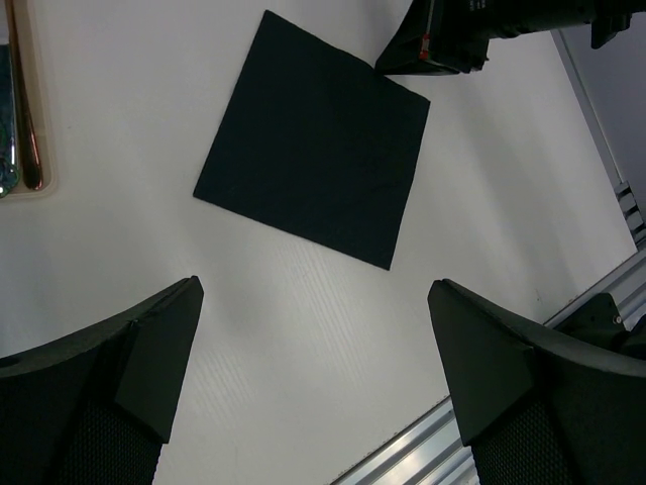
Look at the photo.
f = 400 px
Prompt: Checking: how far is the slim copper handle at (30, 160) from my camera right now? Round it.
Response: 0.28 m.

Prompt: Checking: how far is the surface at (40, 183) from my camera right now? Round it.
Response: 0.29 m.

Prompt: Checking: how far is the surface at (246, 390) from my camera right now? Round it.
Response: 0.33 m.

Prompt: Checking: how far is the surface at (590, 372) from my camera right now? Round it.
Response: 0.07 m.

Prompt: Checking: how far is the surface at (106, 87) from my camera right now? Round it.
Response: 0.32 m.

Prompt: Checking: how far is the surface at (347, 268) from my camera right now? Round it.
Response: 0.38 m.

